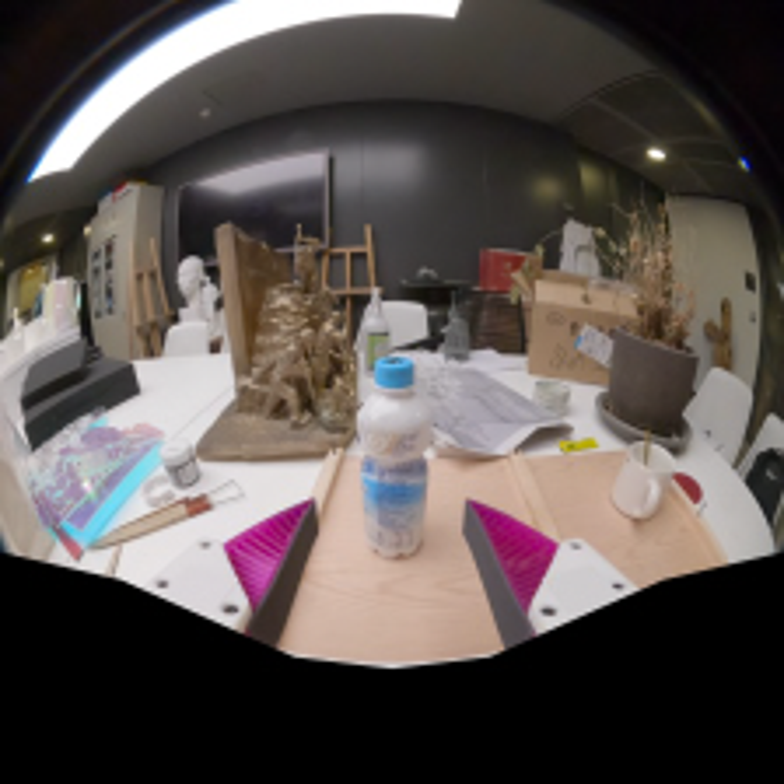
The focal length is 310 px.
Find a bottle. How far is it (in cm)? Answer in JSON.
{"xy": [393, 425], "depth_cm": 23.1}
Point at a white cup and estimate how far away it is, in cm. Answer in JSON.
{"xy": [638, 491], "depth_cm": 28.1}
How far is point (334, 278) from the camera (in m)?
2.34
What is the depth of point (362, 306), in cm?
241.9
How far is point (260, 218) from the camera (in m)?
2.03
